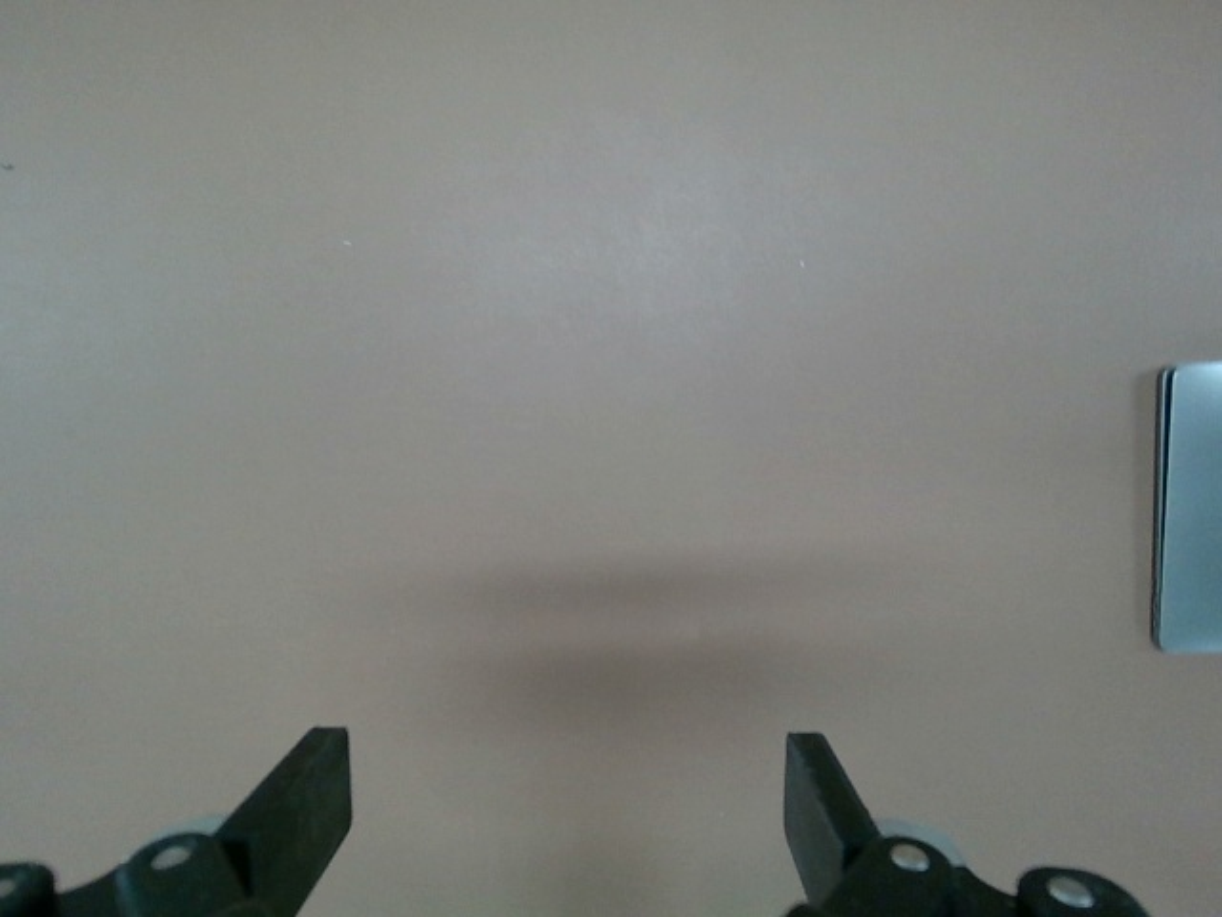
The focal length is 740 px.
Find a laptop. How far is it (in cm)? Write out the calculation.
Position in the image: (1190, 507)
Edges: (1186, 363), (1186, 652)
Size in pixels = 652 − 363 = 289 px
Actual size ≈ 20.9 cm
Depth = focal length × actual size / size in pixels = 740 × 20.9 / 289 = 53.5 cm
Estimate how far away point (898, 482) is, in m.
0.536
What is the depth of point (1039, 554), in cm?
53.8
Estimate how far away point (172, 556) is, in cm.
56.5
